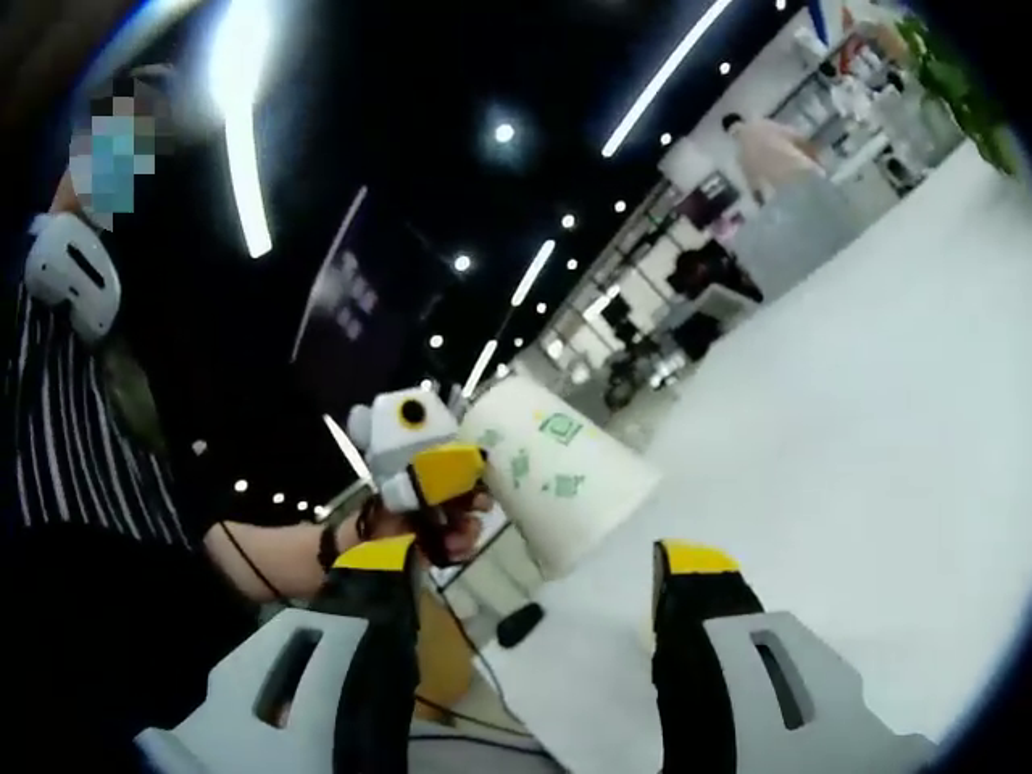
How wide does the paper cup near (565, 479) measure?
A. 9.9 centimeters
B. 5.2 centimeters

B. 5.2 centimeters

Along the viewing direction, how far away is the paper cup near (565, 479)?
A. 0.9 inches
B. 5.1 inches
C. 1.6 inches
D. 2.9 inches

B. 5.1 inches

